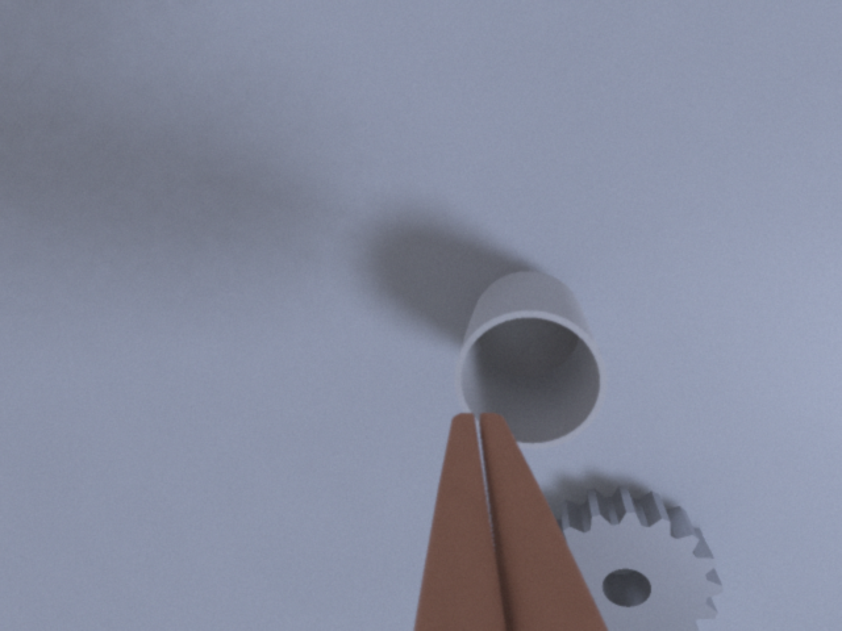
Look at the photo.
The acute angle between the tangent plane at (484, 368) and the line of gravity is 1°.
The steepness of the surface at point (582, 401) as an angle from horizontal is 90°.
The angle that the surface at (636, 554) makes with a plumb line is 90°.
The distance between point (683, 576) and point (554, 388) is 68mm.
